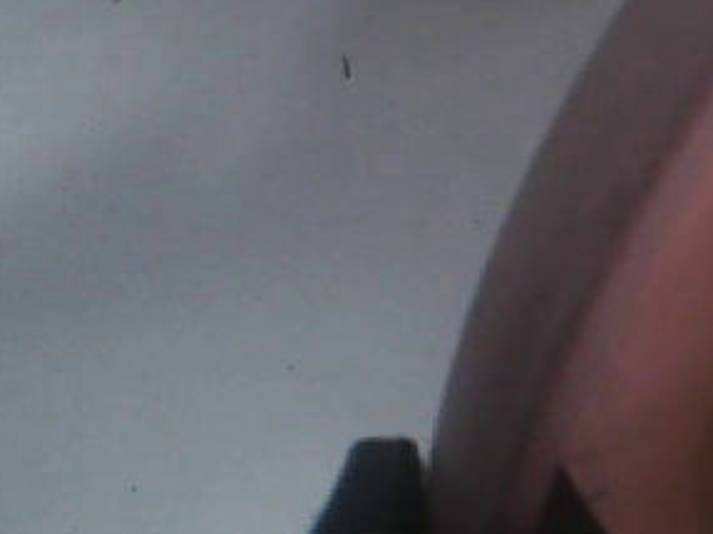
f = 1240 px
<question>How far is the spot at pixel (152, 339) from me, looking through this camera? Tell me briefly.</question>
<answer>23.1 centimetres, roughly.</answer>
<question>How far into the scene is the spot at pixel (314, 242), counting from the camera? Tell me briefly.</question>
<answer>It's 23.3 centimetres away.</answer>
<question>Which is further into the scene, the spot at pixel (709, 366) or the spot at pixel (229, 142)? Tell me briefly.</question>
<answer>The spot at pixel (229, 142), by depth.</answer>
